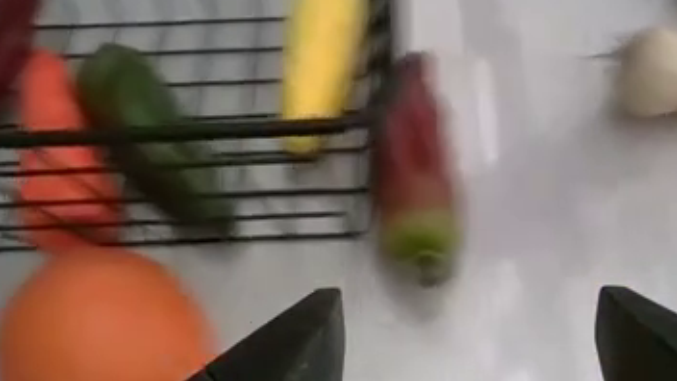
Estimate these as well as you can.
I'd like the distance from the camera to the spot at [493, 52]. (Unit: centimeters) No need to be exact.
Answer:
Approximately 36 cm.
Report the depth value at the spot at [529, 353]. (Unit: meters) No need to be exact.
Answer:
Approximately 0.26 m.
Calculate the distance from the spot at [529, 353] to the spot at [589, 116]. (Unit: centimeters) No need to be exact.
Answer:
Approximately 14 cm.
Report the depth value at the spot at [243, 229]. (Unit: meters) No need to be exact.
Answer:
Approximately 0.31 m.
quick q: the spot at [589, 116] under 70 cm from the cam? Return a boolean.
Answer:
True
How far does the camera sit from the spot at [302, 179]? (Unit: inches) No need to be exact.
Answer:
Approximately 13 in.
